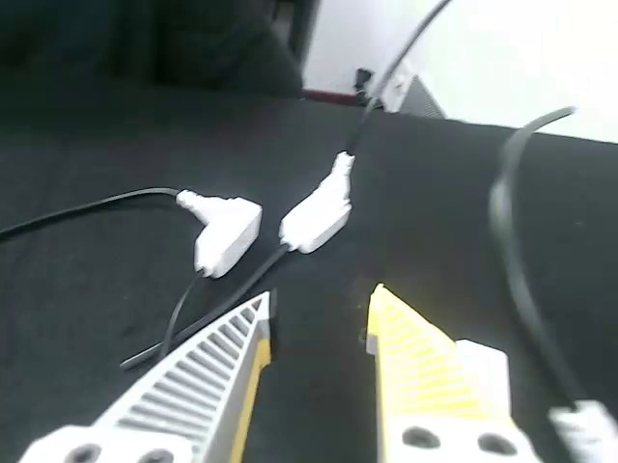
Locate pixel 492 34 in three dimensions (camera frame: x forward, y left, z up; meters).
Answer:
(0.960, -0.423, 0.419)

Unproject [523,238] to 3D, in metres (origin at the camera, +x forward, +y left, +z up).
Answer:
(0.371, -0.189, -0.010)

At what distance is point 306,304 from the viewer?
277 millimetres

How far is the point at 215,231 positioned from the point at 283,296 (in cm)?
5.9

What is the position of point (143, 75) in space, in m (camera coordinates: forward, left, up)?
(0.420, 0.148, 0.144)

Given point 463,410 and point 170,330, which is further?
point 170,330

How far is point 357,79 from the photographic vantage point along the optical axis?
1.464 m

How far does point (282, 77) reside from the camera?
1.509 ft

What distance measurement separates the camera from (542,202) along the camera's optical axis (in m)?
0.415

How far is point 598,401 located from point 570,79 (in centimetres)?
69.3

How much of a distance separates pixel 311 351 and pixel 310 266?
0.207 ft

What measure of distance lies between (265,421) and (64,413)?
0.311 feet

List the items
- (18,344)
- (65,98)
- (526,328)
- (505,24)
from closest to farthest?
1. (18,344)
2. (526,328)
3. (65,98)
4. (505,24)

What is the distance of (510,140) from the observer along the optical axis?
0.480m

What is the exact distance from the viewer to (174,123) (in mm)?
377

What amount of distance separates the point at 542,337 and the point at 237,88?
1.125 feet

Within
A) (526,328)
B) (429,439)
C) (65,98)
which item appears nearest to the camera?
(429,439)

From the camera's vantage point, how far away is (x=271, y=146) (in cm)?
38.5

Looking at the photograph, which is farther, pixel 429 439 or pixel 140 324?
pixel 140 324

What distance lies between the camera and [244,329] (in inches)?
4.34

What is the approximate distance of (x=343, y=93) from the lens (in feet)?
4.971

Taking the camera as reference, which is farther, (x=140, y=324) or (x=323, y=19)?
(x=323, y=19)
